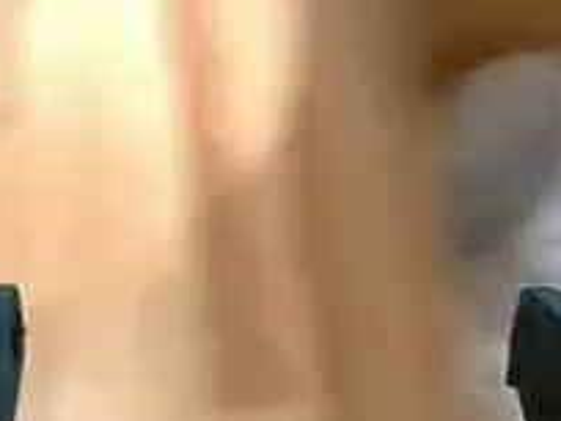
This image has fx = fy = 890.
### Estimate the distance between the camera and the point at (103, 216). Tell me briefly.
About 46.7 centimetres from the camera.

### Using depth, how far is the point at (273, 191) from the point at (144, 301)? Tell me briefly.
Estimated: 8.9 centimetres.

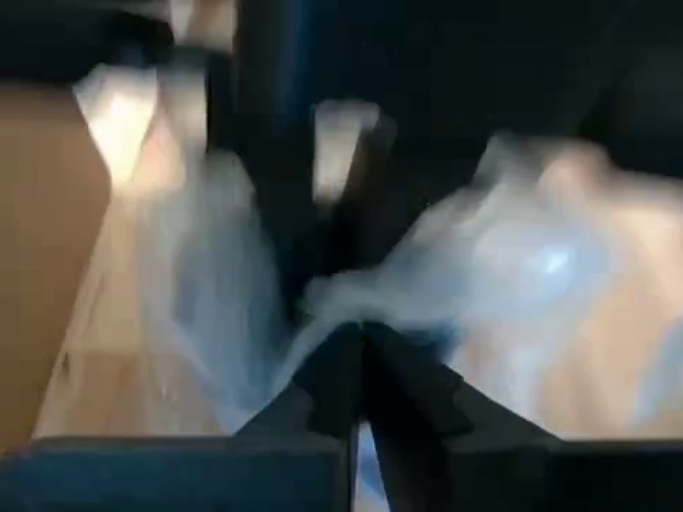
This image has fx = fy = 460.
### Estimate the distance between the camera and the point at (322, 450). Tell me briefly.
About 3.4 centimetres from the camera.

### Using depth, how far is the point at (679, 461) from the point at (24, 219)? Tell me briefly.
Estimated: 23.4 centimetres.

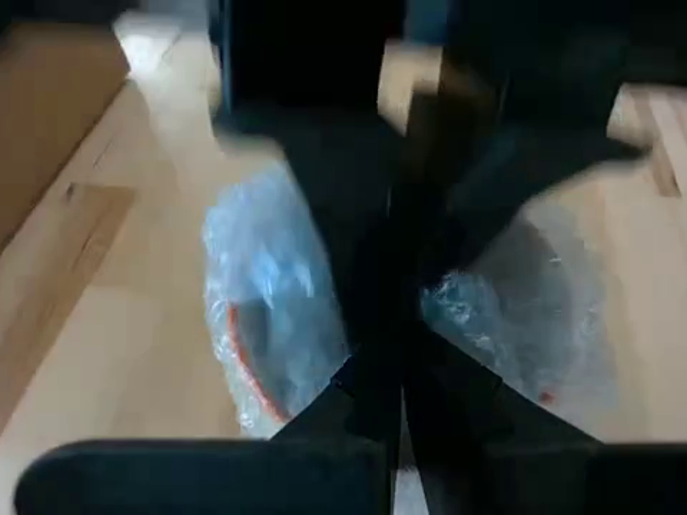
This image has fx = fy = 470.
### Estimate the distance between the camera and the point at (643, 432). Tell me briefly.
About 18.7 centimetres from the camera.

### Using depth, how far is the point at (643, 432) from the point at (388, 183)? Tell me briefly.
Estimated: 17.3 centimetres.

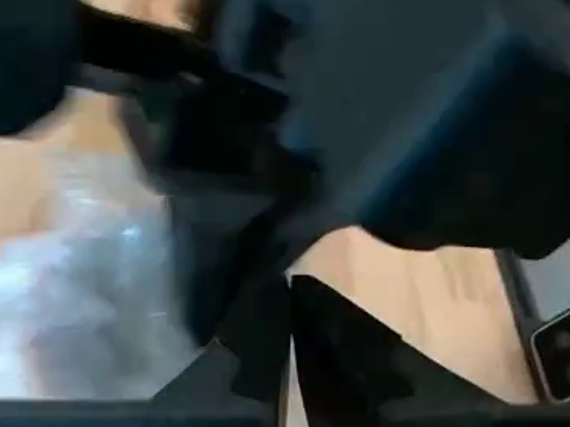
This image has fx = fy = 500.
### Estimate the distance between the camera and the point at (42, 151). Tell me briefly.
About 31.2 centimetres from the camera.

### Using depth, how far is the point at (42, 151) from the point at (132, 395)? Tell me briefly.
Estimated: 16.9 centimetres.

